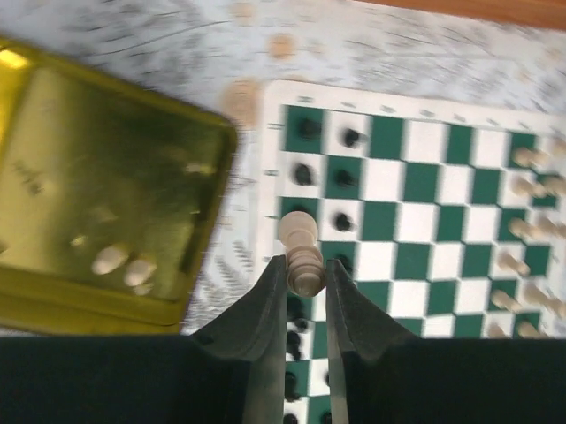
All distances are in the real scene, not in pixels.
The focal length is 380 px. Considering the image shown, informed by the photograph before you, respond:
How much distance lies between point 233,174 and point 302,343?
161 mm

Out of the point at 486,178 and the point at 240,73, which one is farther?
the point at 486,178

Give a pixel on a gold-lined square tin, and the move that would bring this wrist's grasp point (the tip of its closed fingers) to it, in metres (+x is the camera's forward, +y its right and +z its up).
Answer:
(88, 159), offset (0.137, -0.150, 0.058)

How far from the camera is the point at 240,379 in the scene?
0.047 m

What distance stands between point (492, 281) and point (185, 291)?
0.297m

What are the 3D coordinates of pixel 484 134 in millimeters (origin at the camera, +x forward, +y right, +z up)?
(344, 190, 73)

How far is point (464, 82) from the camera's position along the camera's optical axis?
334 millimetres

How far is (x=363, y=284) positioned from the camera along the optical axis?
34.3 centimetres

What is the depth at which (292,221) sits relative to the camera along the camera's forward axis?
6.89 inches

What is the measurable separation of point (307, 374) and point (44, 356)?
1.123 ft

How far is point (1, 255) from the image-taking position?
28.6cm

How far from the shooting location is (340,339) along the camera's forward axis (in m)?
0.073

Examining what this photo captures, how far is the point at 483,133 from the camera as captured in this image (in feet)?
1.127

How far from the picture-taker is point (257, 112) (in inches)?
12.02

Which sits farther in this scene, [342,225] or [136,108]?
[342,225]

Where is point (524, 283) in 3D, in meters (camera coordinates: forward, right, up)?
(0.377, 0.255, -0.075)

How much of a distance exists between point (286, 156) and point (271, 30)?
9.8 centimetres

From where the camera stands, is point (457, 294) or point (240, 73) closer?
point (240, 73)
